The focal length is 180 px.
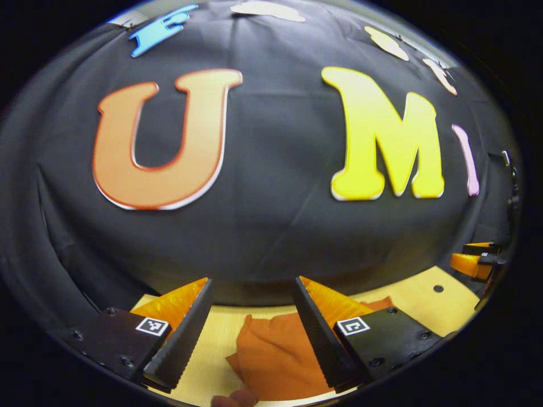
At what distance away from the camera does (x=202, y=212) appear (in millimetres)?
243

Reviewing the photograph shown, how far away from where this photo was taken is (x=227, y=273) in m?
0.275

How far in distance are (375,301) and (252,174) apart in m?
0.487

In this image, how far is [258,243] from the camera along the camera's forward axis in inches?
10.31

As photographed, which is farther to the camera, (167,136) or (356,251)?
(356,251)

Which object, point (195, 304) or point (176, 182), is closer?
point (195, 304)

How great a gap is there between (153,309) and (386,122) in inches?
15.67

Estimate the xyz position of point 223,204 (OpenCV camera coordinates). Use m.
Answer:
(-0.066, 0.001, 0.244)

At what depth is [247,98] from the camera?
22.2 centimetres

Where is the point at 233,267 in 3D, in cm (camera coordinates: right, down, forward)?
(-6.0, 11.7, 27.1)

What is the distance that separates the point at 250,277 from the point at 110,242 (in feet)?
0.927

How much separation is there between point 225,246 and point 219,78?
30.0cm

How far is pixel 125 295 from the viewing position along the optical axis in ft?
1.020

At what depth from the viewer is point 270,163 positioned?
0.240 metres

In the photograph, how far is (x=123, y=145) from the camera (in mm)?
208

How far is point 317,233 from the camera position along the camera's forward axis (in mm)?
266
